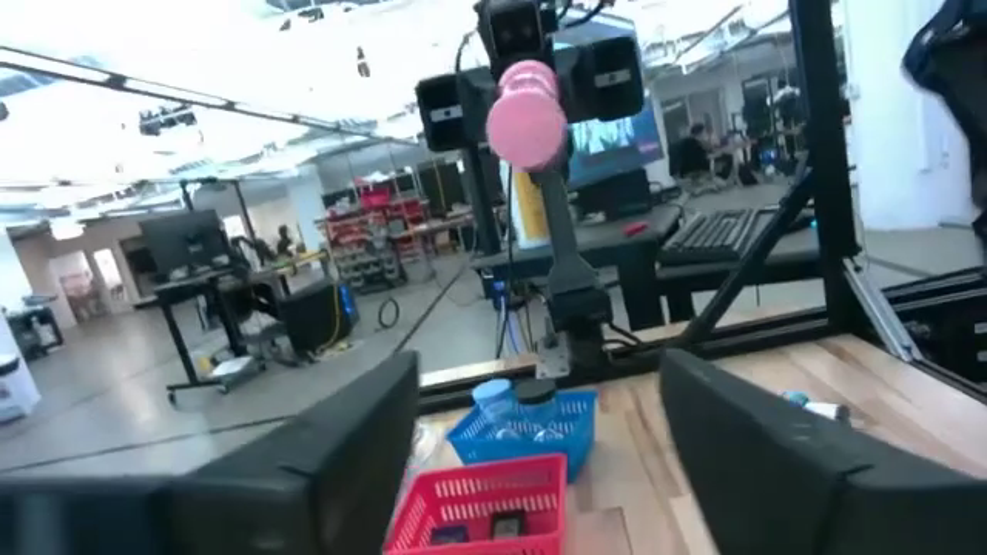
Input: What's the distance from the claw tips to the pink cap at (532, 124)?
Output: 217 millimeters.
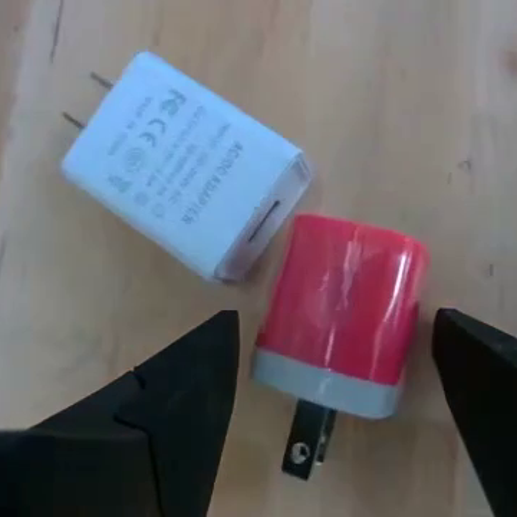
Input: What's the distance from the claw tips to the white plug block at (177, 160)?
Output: 55 millimeters.
